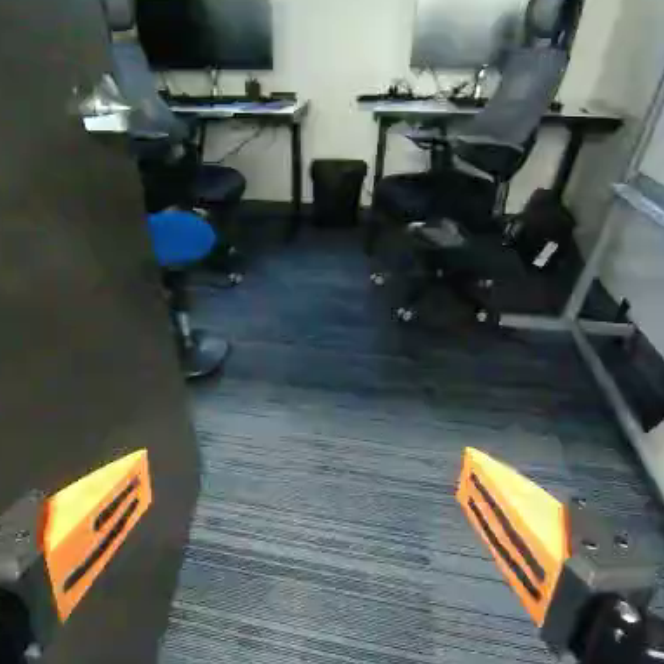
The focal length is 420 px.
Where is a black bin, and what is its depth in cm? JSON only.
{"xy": [336, 176], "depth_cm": 272.6}
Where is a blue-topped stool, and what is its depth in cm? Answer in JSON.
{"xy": [185, 240], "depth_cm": 138.1}
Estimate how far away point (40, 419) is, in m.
0.51
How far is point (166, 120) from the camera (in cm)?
203.2
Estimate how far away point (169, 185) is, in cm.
197.0
